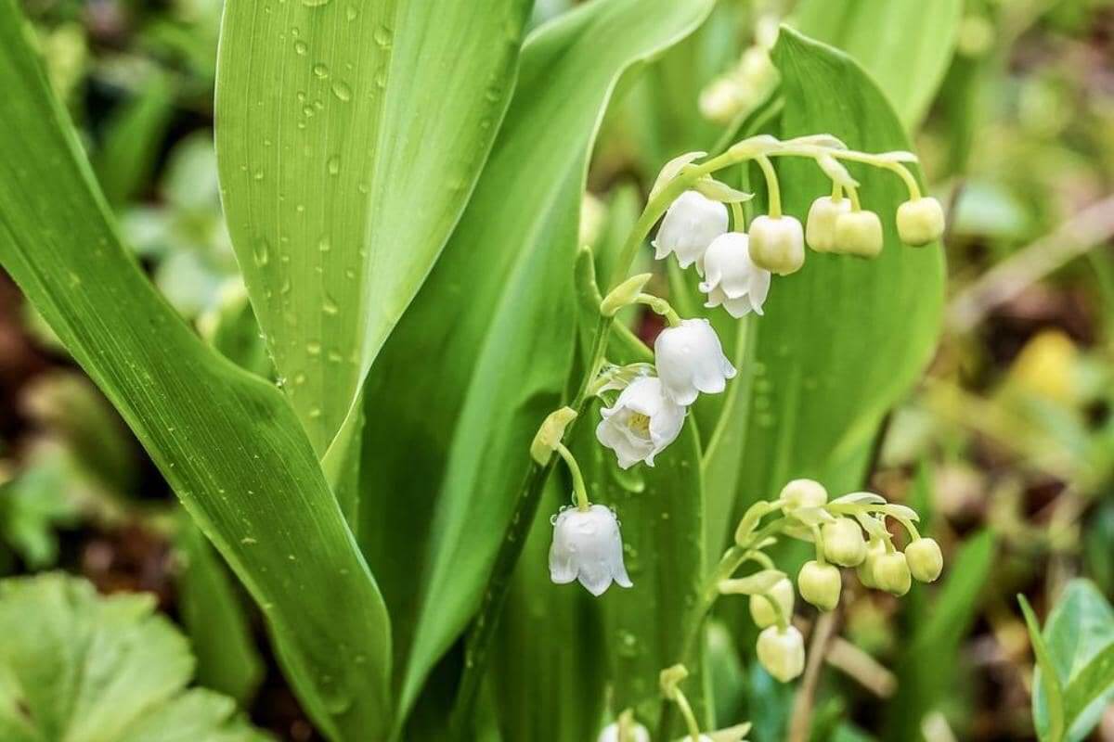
The camera depth at the drooping flower bell at (587, 550) is 15.0 cm.
